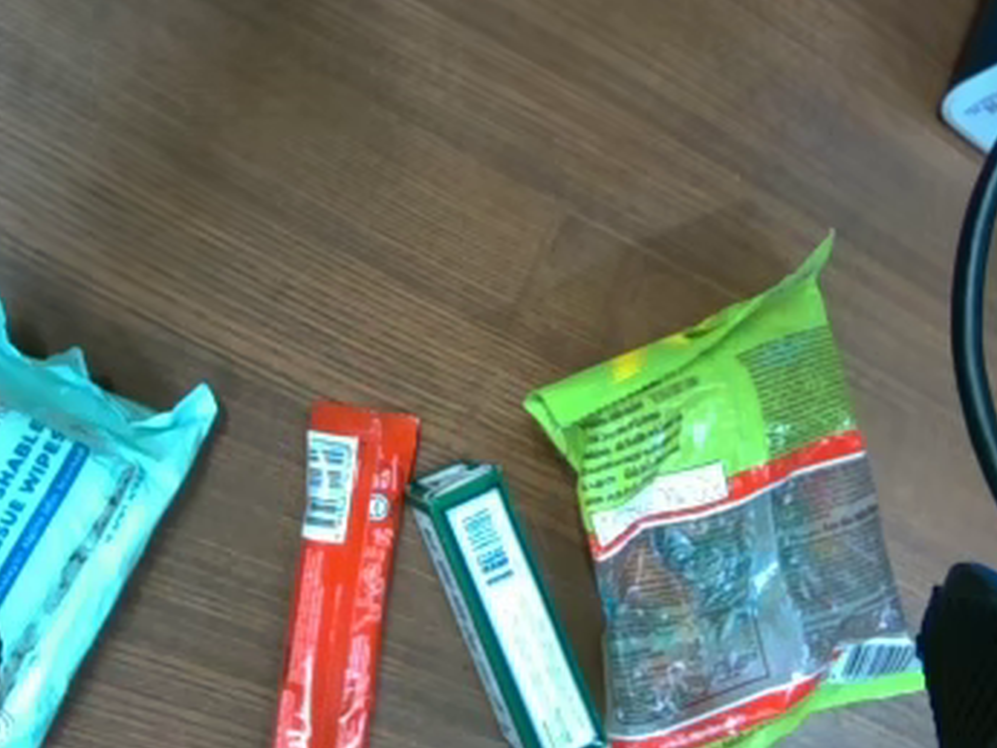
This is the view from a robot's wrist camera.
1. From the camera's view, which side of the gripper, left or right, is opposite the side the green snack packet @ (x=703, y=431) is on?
left
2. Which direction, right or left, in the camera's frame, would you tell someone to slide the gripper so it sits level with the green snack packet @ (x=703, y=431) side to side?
right
